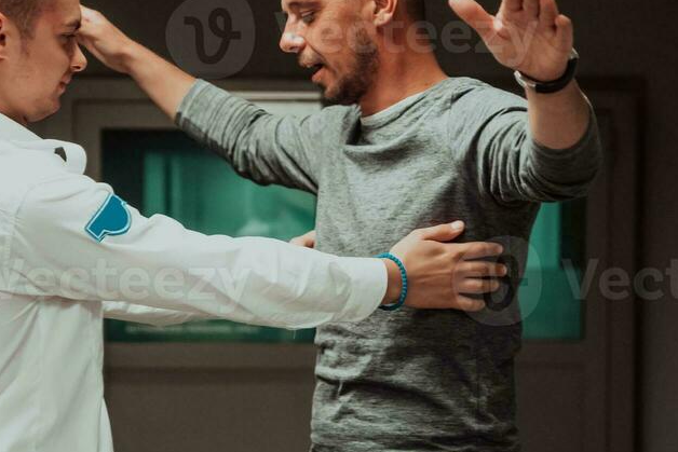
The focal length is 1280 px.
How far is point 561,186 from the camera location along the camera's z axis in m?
1.47

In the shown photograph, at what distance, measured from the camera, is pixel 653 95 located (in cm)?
485

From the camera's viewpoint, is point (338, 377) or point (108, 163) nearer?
point (338, 377)

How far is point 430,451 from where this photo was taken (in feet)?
5.40

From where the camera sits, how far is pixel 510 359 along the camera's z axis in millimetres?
1734

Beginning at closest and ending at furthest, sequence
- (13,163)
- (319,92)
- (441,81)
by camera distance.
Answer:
(13,163) → (441,81) → (319,92)

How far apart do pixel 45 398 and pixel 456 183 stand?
0.59m

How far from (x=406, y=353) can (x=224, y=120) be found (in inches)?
22.6

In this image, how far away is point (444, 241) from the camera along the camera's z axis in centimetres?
160

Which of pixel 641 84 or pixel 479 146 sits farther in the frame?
pixel 641 84

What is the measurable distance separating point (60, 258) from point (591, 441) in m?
3.48

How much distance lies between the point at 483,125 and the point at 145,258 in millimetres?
469

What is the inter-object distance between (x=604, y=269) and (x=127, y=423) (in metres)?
1.78

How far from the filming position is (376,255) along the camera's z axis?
1713mm

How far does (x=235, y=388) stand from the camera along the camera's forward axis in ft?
14.7

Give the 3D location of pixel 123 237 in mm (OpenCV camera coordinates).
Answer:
(-246, 14, 1454)

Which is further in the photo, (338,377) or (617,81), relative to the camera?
(617,81)

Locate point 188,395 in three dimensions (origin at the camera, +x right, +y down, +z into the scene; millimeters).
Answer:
(-532, 599, 4486)

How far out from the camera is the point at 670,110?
191 inches

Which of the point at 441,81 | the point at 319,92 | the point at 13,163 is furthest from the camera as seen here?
the point at 319,92

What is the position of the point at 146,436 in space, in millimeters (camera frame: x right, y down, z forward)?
(-680, 743, 4466)

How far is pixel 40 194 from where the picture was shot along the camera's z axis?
1.43 metres

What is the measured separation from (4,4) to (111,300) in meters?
0.38
